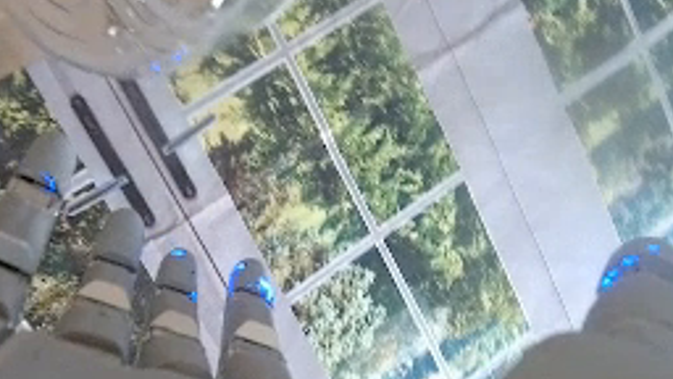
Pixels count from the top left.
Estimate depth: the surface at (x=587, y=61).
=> About 0.711 m.
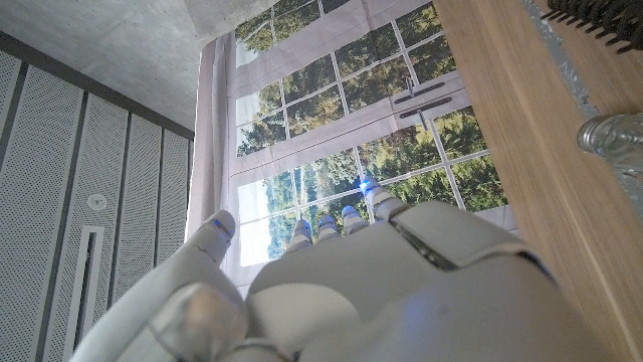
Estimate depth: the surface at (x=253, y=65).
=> About 0.864 m.
